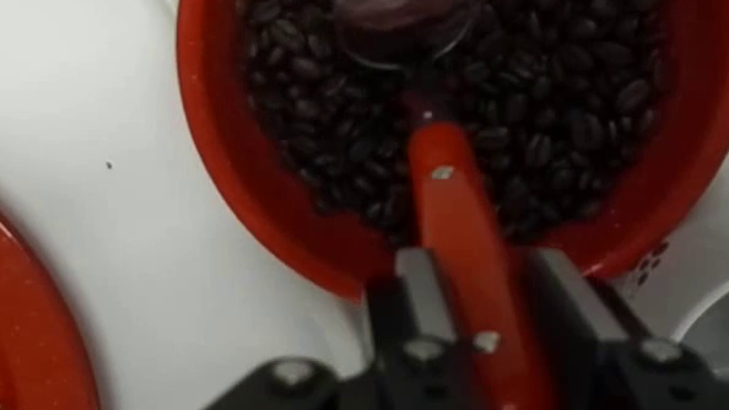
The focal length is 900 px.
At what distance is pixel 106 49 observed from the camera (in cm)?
31.7

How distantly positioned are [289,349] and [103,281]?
0.075 metres

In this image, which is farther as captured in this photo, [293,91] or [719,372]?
[719,372]

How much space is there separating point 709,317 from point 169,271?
0.195 meters

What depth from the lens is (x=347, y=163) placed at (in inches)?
11.46

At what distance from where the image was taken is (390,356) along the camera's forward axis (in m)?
0.129

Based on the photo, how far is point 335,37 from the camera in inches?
10.82

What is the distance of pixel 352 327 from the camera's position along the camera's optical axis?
1.050 ft

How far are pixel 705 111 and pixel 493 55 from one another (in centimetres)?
6.3

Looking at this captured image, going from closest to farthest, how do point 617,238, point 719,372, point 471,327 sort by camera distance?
point 471,327
point 617,238
point 719,372

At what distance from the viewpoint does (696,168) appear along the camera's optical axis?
0.863ft

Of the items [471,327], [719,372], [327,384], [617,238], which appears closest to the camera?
[327,384]

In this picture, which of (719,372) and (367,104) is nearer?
(367,104)

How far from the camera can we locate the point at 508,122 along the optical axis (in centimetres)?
28.7

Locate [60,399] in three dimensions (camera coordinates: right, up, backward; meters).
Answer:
(-0.114, -0.073, -0.330)

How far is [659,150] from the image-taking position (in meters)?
0.278

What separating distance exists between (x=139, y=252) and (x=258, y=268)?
0.149ft

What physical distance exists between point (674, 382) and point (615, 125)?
17.3 cm

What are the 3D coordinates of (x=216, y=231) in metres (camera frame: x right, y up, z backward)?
(-0.055, -0.010, -0.331)

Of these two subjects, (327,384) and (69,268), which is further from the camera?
(69,268)

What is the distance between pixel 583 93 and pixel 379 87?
63 millimetres

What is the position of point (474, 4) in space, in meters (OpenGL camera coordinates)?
(0.032, 0.059, -0.268)

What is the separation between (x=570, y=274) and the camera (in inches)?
6.23
